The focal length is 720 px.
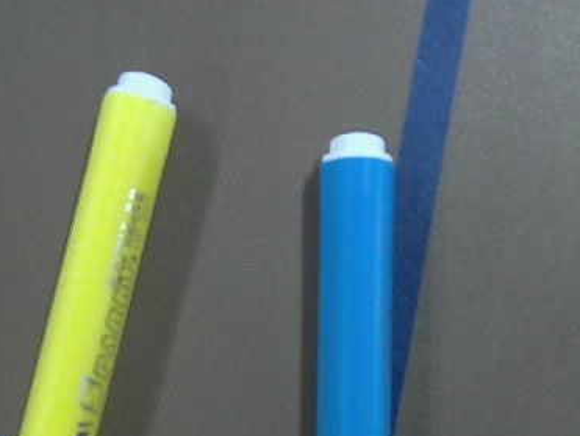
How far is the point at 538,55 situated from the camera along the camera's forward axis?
0.539 ft

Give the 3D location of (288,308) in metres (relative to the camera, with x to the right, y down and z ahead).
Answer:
(0.000, 0.020, 0.157)

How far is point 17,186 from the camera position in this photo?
160 millimetres

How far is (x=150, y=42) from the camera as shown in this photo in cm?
16.4

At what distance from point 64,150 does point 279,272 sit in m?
0.055

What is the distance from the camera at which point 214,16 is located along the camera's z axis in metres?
0.165

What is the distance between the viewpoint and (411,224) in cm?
16.0

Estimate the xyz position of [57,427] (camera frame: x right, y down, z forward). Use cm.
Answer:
(-4.7, 4.2, 14.3)

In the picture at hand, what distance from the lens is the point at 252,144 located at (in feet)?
0.530

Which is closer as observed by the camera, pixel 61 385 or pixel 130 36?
pixel 61 385

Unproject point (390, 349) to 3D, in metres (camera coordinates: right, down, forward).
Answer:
(0.021, 0.027, 0.147)

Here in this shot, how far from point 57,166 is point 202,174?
0.032 metres

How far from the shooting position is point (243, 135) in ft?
0.531

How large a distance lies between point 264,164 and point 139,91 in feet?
0.102

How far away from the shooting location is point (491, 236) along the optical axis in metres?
0.159

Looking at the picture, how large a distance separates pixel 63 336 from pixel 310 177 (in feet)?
0.204

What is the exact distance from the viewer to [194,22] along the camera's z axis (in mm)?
165

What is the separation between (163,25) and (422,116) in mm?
62

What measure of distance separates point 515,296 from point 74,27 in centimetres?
11.5

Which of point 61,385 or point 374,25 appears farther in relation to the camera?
point 374,25
